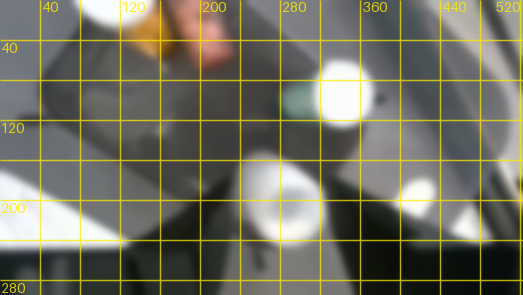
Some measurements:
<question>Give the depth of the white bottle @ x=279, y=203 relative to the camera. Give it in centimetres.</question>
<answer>10.4 cm.</answer>
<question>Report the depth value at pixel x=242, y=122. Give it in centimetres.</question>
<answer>16.5 cm.</answer>
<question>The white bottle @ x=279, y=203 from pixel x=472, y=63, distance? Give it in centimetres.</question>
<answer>18.5 cm.</answer>
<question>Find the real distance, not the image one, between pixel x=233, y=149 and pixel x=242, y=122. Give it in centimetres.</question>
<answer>1.8 cm.</answer>
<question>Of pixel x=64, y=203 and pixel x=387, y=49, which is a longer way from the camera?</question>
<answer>Pixel x=387, y=49.</answer>
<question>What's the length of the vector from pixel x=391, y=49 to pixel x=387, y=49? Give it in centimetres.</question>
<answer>0.3 cm.</answer>
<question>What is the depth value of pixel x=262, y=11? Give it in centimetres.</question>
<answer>15.9 cm.</answer>
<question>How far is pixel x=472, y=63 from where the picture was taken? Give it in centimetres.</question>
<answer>18.8 cm.</answer>
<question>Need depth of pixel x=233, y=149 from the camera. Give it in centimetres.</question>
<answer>16.6 cm.</answer>
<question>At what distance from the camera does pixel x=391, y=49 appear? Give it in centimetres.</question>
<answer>17.7 cm.</answer>
